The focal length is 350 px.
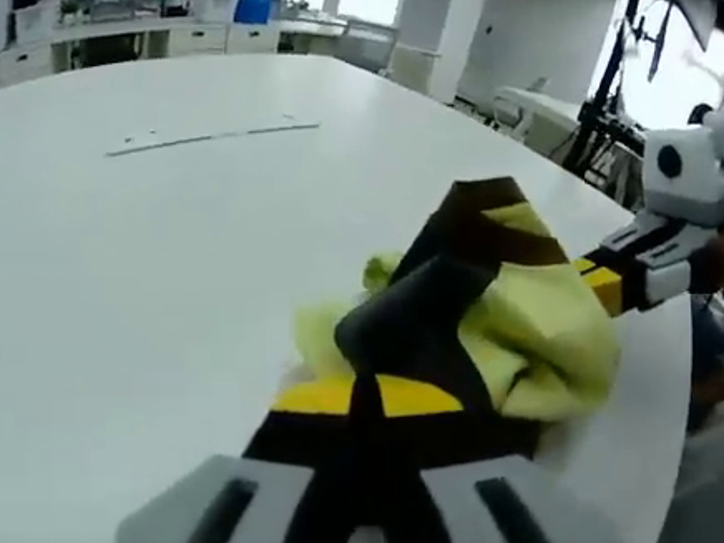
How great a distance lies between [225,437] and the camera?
14.8 centimetres

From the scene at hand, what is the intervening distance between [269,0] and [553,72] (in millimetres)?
3802

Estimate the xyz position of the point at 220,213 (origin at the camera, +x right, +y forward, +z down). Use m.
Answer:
(-0.120, 0.275, -0.047)

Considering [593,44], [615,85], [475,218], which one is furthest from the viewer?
[593,44]

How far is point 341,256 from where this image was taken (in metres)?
0.27

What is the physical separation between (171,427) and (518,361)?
0.554 ft

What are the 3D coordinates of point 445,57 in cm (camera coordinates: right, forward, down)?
(109.2, 378.7, -270.8)

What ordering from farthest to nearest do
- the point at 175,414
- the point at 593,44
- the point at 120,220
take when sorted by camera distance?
the point at 593,44 > the point at 120,220 > the point at 175,414

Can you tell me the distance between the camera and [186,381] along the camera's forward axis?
0.16 meters

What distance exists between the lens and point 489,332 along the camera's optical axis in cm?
15.5

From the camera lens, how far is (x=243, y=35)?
185.1 centimetres

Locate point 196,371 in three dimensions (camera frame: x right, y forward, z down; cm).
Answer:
(-8.8, 17.0, 5.6)

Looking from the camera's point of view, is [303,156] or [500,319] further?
[303,156]

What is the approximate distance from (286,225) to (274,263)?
4.8cm

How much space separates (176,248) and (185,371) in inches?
4.09

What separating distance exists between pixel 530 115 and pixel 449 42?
2.40 meters

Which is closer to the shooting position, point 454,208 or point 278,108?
point 454,208

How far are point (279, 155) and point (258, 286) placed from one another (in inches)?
8.31

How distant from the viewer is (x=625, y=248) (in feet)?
0.62

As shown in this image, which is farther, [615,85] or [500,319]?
[615,85]

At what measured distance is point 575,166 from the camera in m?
0.78

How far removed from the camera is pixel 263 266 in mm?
242

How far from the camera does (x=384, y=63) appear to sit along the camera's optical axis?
2.32 m
